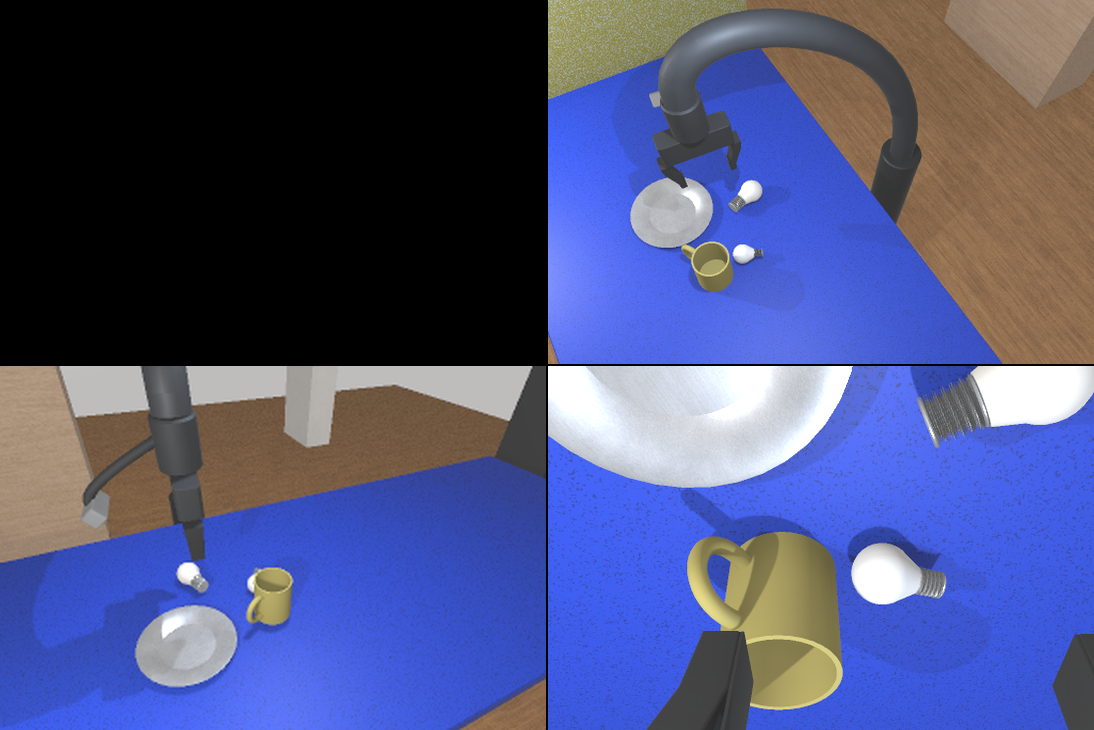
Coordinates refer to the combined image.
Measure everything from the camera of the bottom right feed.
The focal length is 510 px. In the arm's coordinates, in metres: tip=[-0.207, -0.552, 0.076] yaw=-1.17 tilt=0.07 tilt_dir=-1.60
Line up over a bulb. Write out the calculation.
Bulb: pixel (1021, 381)
Spot straight below the gripper: (856, 392)
Error right in the picture ≈ 0.064 m
Error up in the picture ≈ 0.020 m
Picture right, in the arm's axes = (cos(yaw), sin(yaw)) = (cos(-1.17), sin(-1.17)) = (0.390, -0.921)
Picture up, in the arm's axes = (-sin(yaw), cos(yaw)) = (0.921, 0.390)
Move = error right * picture right + error up * picture up = 0.064 * (0.390, -0.921) + 0.020 * (0.921, 0.390) = (0.043, -0.051) m
New position = tip + move = (-0.207, -0.552) + (0.043, -0.051) = (-0.164, -0.603) m
Length of the move = sqrt(0.043^2 + (-0.051)^2) = 0.067 m
Lined up to begin with (within 0.02 m)? 0.067 >= 0.02, so no
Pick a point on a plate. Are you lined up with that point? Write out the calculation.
Plate: pixel (683, 383)
Spot straight below the gripper: (856, 392)
Error right in the picture ≈ -0.082 m
Error up in the picture ≈ 0.010 m
Picture right, in the arm's axes = (cos(yaw), sin(yaw)) = (cos(-1.17), sin(-1.17)) = (0.390, -0.921)
Picture up, in the arm's axes = (-sin(yaw), cos(yaw)) = (0.921, 0.390)
Move = error right * picture right + error up * picture up = -0.082 * (0.390, -0.921) + 0.010 * (0.921, 0.390) = (-0.023, 0.079) m
New position = tip + move = (-0.207, -0.552) + (-0.023, 0.079) = (-0.230, -0.473) m
Length of the move = sqrt((-0.023)^2 + 0.079^2) = 0.082 m
Lined up (within 0.02 m)? 0.082 >= 0.02, so no
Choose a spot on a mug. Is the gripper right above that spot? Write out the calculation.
Mug: pixel (776, 606)
Spot straight below the gripper: (856, 392)
Error right in the picture ≈ -0.046 m
Error up in the picture ≈ -0.087 m
Picture right, in the arm's axes = (cos(yaw), sin(yaw)) = (cos(-1.17), sin(-1.17)) = (0.390, -0.921)
Picture up, in the arm's axes = (-sin(yaw), cos(yaw)) = (0.921, 0.390)
Move = error right * picture right + error up * picture up = -0.046 * (0.390, -0.921) + (-0.087) * (0.921, 0.390) = (-0.098, 0.008) m
New position = tip + move = (-0.207, -0.552) + (-0.098, 0.008) = (-0.305, -0.544) m
Length of the move = sqrt((-0.098)^2 + 0.008^2) = 0.098 m
Lined up (within 0.02 m)? 0.098 >= 0.02, so no
